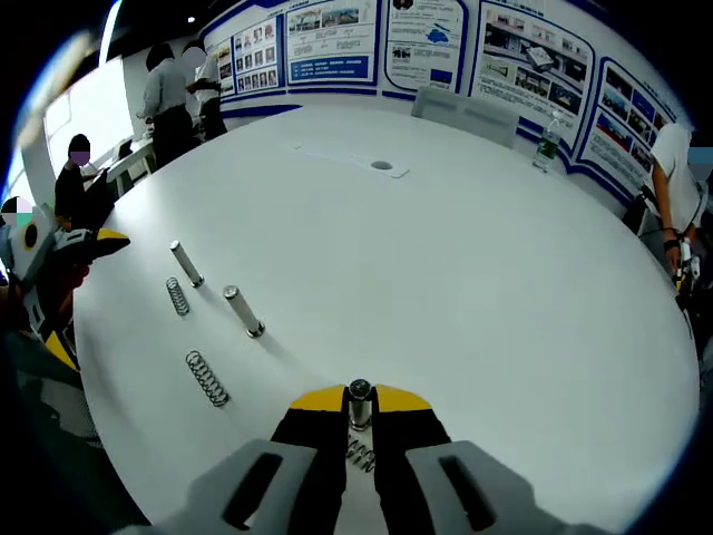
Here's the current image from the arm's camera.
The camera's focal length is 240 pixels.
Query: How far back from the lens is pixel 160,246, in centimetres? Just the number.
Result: 25.3
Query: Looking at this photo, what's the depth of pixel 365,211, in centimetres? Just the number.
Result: 30.4
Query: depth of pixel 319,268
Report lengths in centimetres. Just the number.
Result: 23.5
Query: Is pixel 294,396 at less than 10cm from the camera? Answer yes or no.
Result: No
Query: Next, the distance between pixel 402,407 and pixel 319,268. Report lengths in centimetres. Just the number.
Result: 17.4
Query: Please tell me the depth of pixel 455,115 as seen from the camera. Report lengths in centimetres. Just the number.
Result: 70.1
